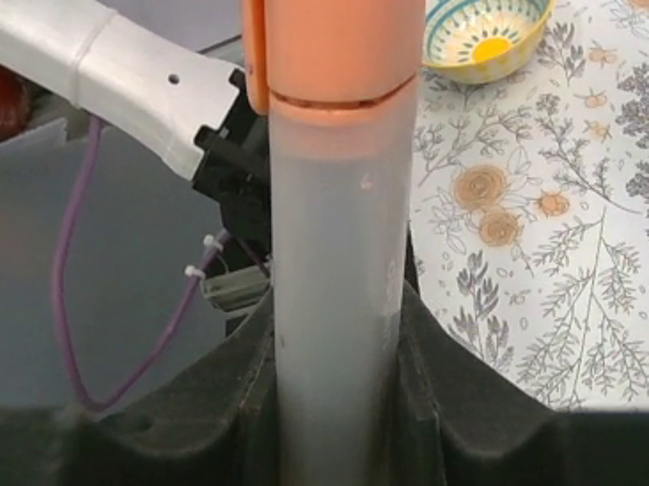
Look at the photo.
The spot at pixel (233, 23) closer than the spot at pixel (128, 368)?
(A) No
(B) Yes
(A) No
Give me the depth of the spot at pixel (513, 201).
(A) 865 mm
(B) 475 mm
(B) 475 mm
Does the spot at pixel (499, 341) fall at a range of less than 200 mm from the camera?
(A) No
(B) Yes
(A) No
Estimate the camera's range to the spot at pixel (208, 7).
(A) 716 mm
(B) 334 mm
(A) 716 mm
Could you estimate how far the spot at pixel (648, 438) is from the camera?
(A) 34 mm
(B) 22 mm
(C) 52 mm
(A) 34 mm
